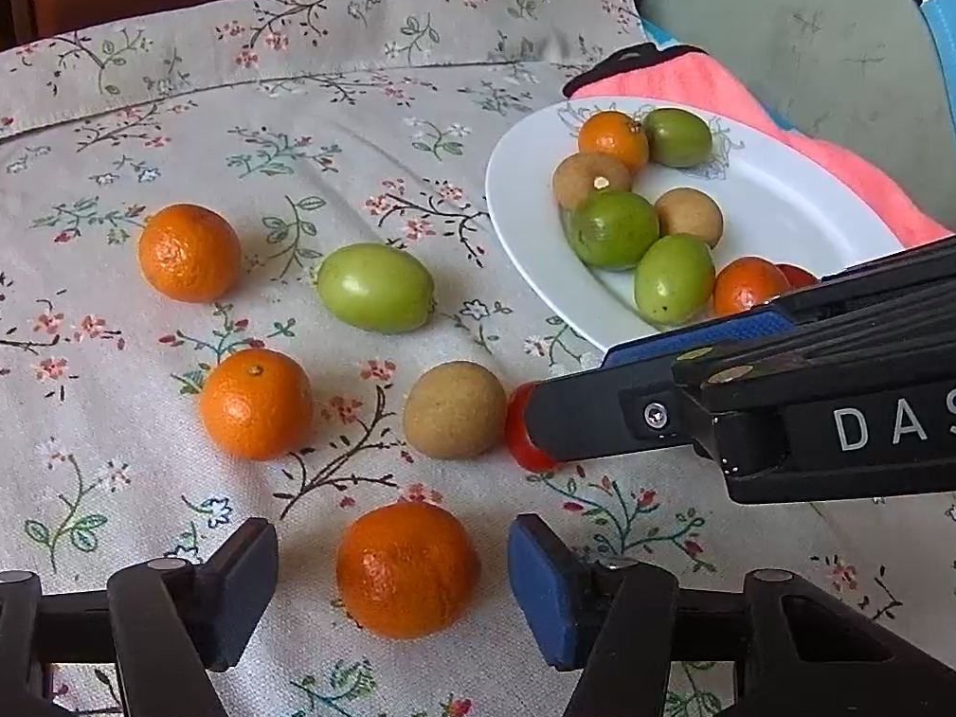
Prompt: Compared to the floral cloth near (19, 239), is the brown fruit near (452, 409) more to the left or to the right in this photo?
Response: right

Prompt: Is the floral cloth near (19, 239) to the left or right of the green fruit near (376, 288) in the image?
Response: left

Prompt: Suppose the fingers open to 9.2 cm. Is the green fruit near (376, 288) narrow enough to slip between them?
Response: yes

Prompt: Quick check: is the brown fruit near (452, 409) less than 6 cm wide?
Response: yes

